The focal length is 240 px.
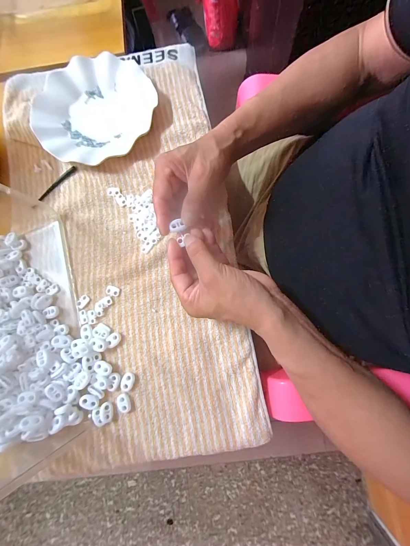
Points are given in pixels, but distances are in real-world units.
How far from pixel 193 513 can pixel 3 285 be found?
84.5 cm

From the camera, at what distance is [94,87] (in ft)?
1.242

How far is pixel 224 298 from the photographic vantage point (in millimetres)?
230

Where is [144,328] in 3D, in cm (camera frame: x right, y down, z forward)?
(-8.0, 7.4, 31.4)

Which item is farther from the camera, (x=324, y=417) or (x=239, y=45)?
(x=239, y=45)

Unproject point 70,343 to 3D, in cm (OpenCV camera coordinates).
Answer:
(-17.1, 9.0, 30.3)

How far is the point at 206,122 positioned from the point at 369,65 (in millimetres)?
214

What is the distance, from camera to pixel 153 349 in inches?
12.15

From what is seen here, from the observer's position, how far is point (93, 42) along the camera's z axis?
0.418m

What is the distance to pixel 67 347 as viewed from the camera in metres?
0.301

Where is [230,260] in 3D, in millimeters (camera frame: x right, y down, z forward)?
(34, -17, 323)

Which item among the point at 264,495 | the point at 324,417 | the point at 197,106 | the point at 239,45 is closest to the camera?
the point at 324,417

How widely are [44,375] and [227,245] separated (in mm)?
279

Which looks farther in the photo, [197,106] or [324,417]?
[197,106]

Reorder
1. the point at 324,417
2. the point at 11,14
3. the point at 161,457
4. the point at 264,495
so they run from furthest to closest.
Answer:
1. the point at 264,495
2. the point at 11,14
3. the point at 161,457
4. the point at 324,417

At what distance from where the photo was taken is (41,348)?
0.295m

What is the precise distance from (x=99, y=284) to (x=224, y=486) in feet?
2.547

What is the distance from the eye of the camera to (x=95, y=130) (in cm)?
36.6

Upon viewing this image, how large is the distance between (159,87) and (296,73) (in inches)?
8.24

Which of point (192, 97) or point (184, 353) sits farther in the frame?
point (192, 97)

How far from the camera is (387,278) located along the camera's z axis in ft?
1.014

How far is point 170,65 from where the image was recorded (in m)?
0.383
